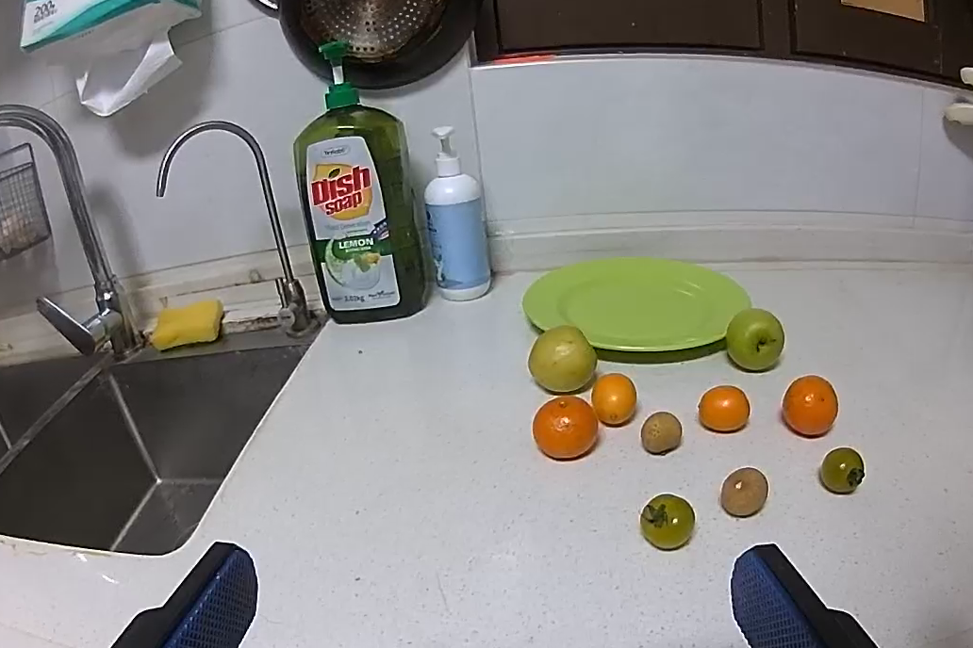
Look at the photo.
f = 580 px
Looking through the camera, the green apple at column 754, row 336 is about 17 in away.
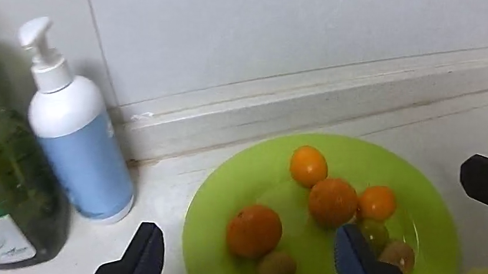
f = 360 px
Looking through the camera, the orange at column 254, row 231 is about 10 in away.
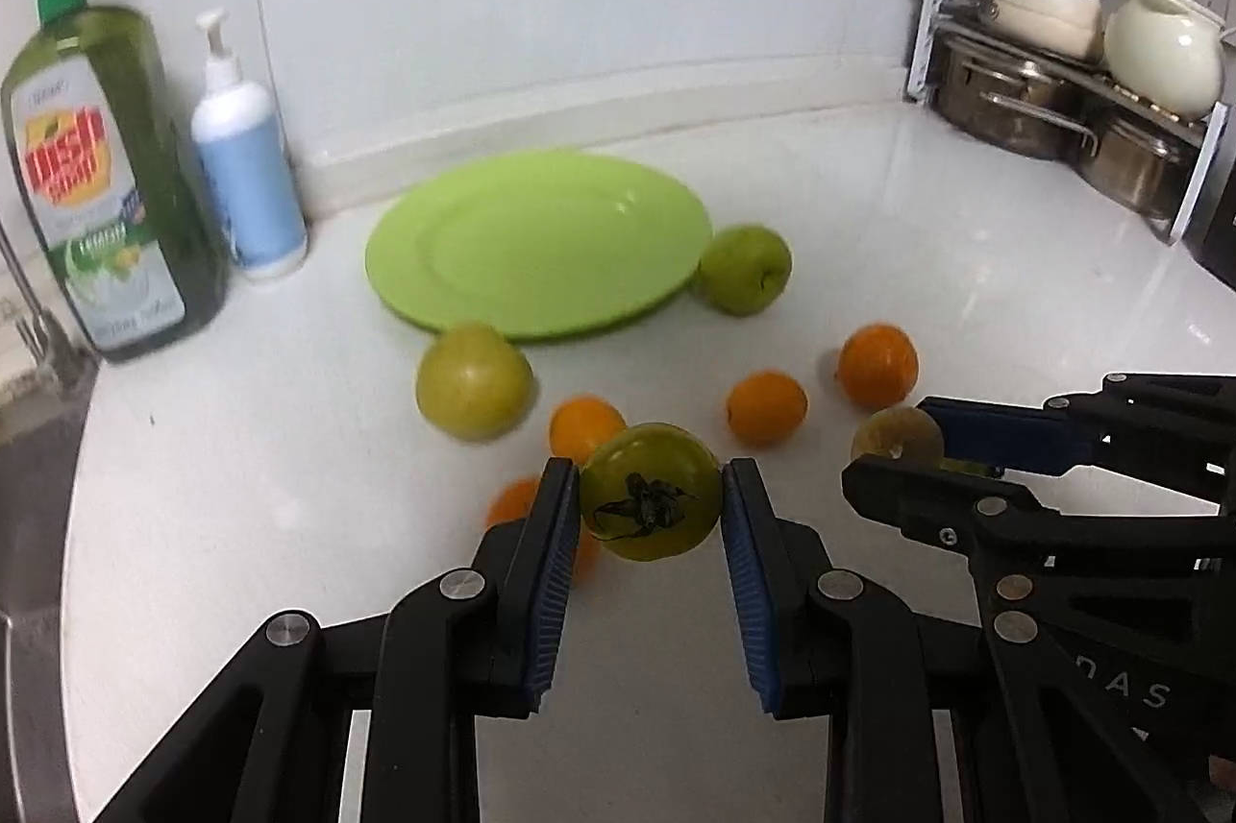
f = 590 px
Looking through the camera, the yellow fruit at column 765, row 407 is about 10 in away.
